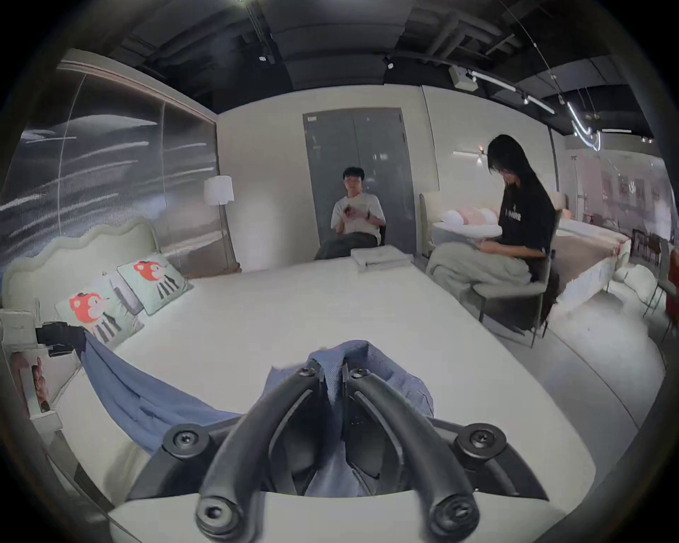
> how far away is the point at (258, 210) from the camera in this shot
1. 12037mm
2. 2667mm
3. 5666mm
2
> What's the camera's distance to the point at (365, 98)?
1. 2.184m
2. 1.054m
1
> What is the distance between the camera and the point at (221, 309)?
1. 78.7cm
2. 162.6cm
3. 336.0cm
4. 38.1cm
1
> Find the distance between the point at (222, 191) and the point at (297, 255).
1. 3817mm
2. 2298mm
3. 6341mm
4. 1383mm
4
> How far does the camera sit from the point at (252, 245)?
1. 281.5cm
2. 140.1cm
1
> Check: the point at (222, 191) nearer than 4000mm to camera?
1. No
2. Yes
2
